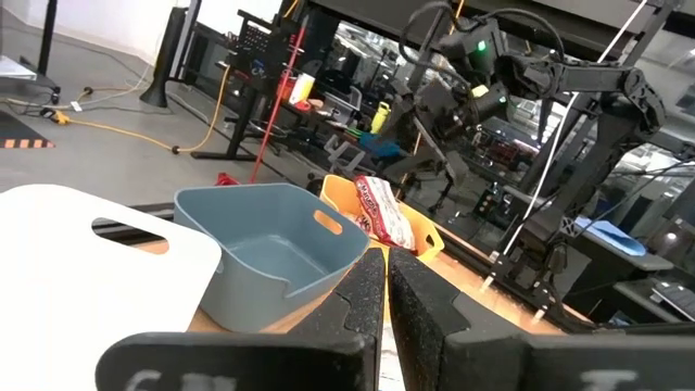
camera distance difference the spot at (x=224, y=162) vs the spot at (x=151, y=162) - 51cm
closer: the spot at (x=92, y=164) or the spot at (x=213, y=314) - the spot at (x=213, y=314)
estimated depth of the spot at (x=37, y=108) - 226cm
distance between the spot at (x=213, y=314) and the spot at (x=151, y=162) - 236cm
the spot at (x=179, y=282) compared to the spot at (x=355, y=28), nearer - the spot at (x=179, y=282)
direct distance the spot at (x=224, y=162)–the spot at (x=37, y=108) - 120cm
